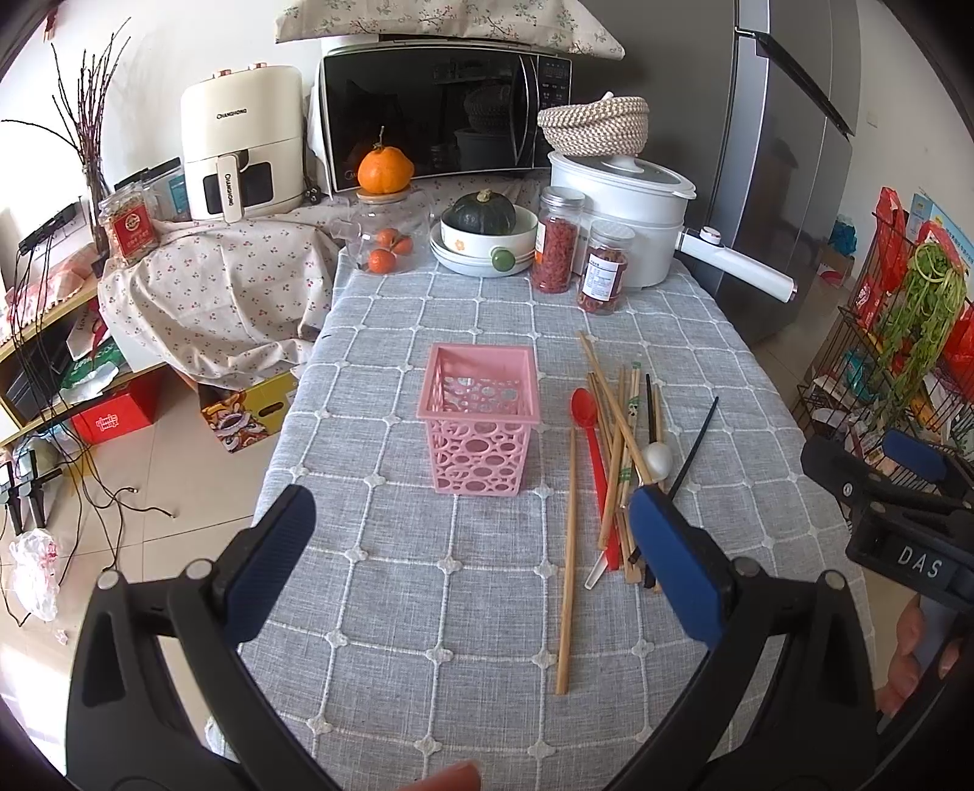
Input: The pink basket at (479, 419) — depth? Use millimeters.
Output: I'd say 231mm.
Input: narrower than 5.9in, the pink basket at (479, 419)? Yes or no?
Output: Yes
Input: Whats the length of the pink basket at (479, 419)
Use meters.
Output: I make the pink basket at (479, 419) about 0.120m.
